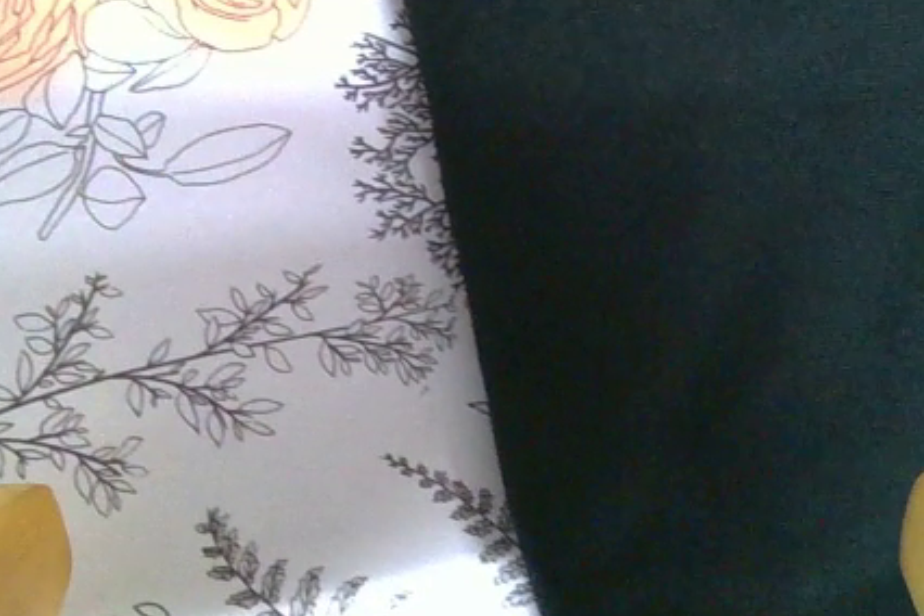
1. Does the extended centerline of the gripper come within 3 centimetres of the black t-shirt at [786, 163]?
no
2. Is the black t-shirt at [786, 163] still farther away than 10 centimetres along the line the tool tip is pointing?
no
